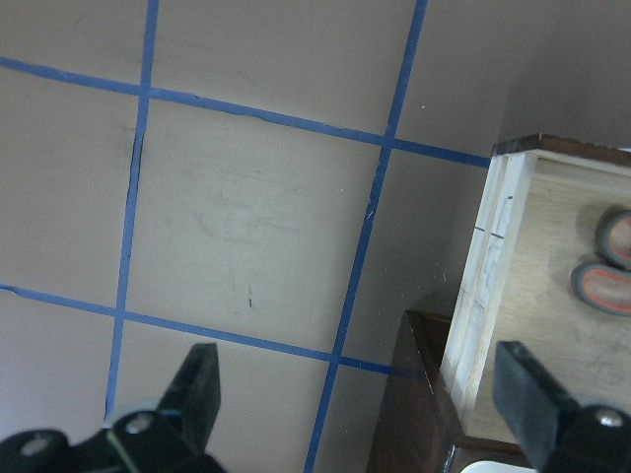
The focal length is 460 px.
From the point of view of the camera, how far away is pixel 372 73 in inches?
16.73

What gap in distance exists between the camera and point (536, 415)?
0.114 metres

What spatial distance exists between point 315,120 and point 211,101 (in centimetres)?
10.0

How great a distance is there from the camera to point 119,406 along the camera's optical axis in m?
0.515

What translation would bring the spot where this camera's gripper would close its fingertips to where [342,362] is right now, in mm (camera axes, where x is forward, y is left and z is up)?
(333, -9, -97)

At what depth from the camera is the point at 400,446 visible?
0.392 meters

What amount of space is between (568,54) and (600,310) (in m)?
0.232

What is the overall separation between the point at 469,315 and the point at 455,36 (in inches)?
9.94

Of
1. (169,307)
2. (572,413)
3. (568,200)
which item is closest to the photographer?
(572,413)

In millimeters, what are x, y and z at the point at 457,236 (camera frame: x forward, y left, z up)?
(457, -133, -1)

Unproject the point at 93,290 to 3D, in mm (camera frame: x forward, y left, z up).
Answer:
(485, 242, -58)

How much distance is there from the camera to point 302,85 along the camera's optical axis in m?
0.430

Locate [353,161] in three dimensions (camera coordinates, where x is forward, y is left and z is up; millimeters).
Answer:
(444, -29, 71)

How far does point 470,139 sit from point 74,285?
1.406 feet

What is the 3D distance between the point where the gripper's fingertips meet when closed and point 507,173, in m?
0.202

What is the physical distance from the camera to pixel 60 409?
520 mm

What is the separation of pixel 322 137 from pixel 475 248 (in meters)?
0.180

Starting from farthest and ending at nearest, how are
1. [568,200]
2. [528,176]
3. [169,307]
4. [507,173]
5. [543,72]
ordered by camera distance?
[169,307] > [543,72] > [568,200] > [507,173] > [528,176]

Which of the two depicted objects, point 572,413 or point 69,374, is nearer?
point 572,413

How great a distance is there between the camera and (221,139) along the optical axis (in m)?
0.444

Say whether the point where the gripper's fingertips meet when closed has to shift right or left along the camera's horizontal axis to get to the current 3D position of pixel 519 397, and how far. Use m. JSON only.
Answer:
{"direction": "right", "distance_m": 0.041}

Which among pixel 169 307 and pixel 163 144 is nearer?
pixel 163 144

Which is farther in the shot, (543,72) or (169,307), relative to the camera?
(169,307)

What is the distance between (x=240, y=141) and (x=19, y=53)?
0.223m

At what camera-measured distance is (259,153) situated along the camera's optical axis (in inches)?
17.53

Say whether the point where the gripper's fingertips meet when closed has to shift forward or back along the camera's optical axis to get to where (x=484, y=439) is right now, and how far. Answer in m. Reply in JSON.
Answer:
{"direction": "forward", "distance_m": 0.122}

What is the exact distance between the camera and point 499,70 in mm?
420
